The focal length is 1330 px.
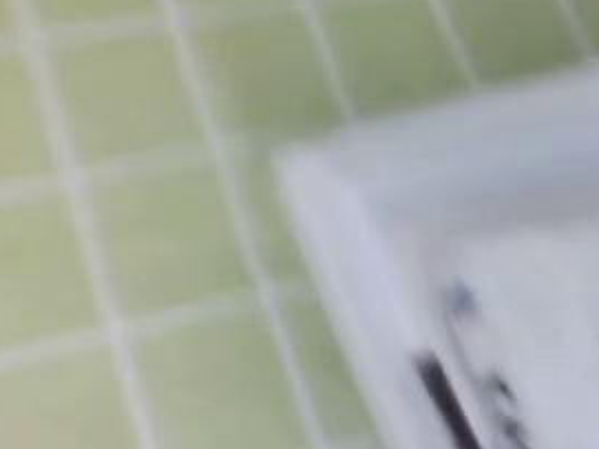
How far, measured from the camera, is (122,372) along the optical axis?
335 millimetres

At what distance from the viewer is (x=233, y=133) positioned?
0.372 meters

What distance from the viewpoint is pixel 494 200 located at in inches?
12.86

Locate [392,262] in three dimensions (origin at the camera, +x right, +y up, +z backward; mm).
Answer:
(21, -9, -308)

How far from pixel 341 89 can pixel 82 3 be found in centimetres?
7.6

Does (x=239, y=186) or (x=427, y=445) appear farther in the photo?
(x=239, y=186)

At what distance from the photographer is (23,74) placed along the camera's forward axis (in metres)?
0.373

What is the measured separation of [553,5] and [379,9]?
55mm

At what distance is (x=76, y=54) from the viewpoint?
37.8cm

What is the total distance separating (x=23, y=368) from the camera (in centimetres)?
33.3

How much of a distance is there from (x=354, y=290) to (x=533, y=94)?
8.2 centimetres

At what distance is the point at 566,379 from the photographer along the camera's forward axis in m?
0.272

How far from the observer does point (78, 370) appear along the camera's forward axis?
0.334 m

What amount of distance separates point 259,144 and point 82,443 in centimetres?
9.7

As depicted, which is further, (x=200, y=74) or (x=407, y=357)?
(x=200, y=74)

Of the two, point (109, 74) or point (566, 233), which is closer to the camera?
point (566, 233)

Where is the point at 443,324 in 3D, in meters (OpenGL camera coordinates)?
(0.031, -0.022, -0.290)

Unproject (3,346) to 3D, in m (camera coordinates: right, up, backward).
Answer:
(-0.073, -0.030, -0.336)

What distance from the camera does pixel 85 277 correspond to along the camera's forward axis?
0.346 meters
